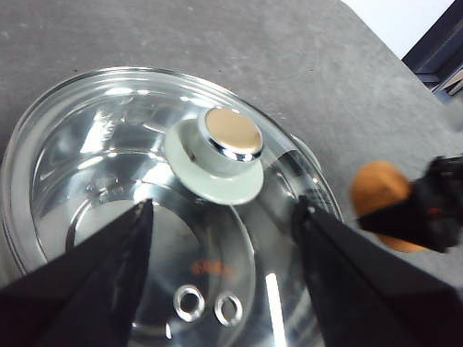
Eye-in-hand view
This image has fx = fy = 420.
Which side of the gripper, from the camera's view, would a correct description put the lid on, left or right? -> Left.
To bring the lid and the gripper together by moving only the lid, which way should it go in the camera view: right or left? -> Right.
